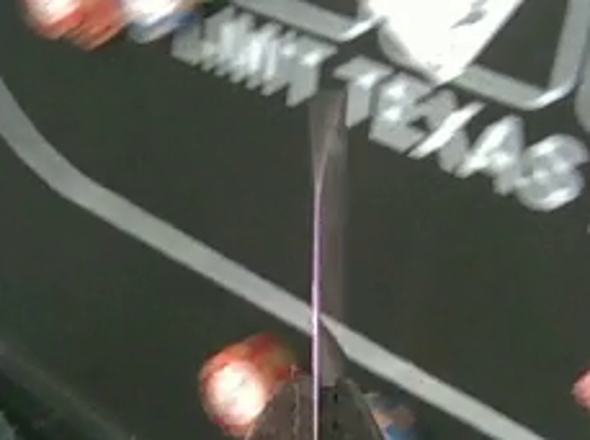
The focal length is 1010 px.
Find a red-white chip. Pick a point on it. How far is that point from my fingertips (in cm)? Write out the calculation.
Where the fingertips would meet: pixel (318, 404), depth ≈ 14.9 cm
Red-white chip: pixel (243, 374), depth ≈ 44.2 cm
Ahead = object depth − fingertip depth = 44.2 − 14.9 = 29.3 cm
Right of the fingertips ≈ -3.6 cm
Down from the fingertips ≈ 2.6 cm
Distance = √(ahead² + right² + down²) = √(29.3² + (-3.6)² + 2.6²) = 29.6 cm
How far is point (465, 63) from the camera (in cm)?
34.4
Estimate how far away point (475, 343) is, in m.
0.379
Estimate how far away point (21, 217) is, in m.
0.555
